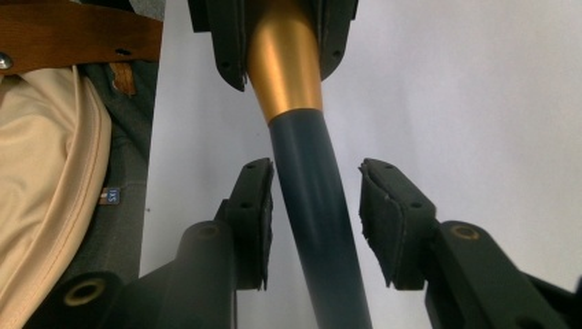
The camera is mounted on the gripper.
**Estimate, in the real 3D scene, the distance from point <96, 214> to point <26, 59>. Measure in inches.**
5.8 inches

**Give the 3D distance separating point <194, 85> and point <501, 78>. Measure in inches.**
7.1 inches

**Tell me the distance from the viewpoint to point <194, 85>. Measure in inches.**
7.2 inches

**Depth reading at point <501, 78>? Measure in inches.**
6.6 inches

